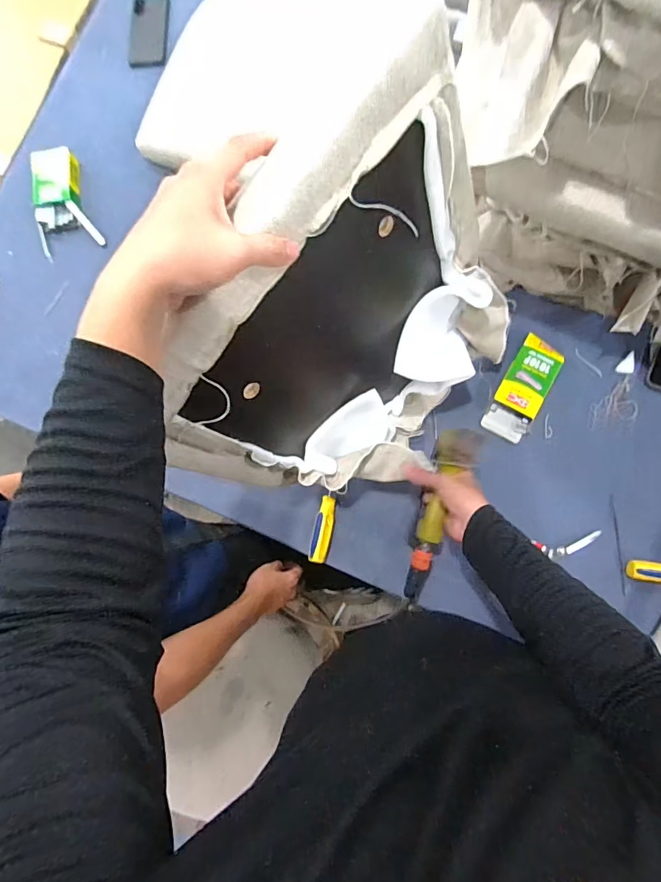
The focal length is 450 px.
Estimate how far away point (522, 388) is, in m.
0.76
